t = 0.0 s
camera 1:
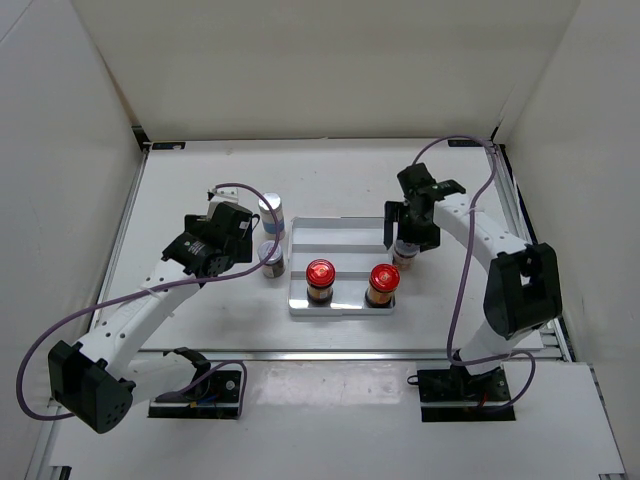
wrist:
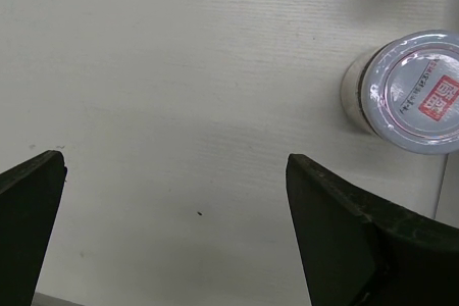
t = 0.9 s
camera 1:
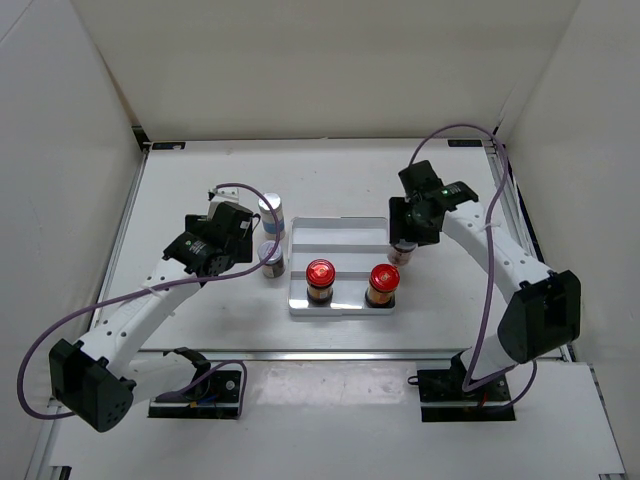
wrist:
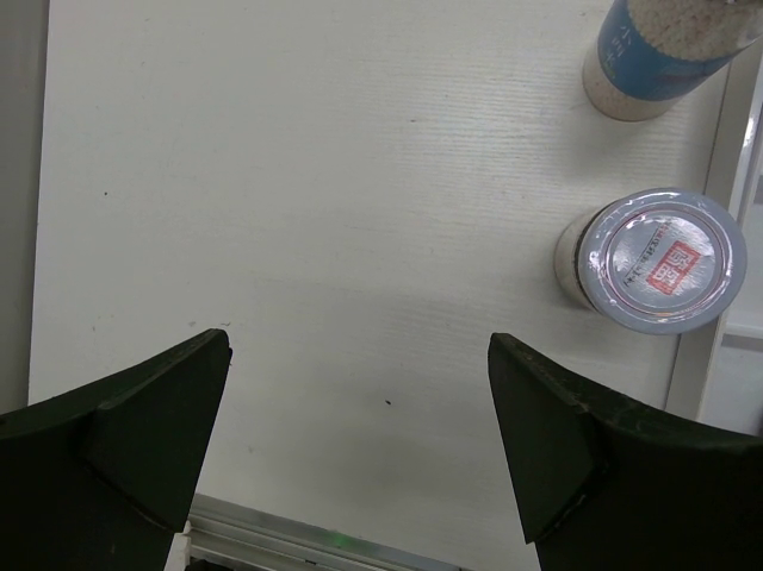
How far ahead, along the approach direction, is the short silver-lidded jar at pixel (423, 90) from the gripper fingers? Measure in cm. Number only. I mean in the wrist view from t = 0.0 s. 5.2
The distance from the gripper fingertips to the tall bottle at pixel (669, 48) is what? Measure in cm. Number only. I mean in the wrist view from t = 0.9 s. 17.1
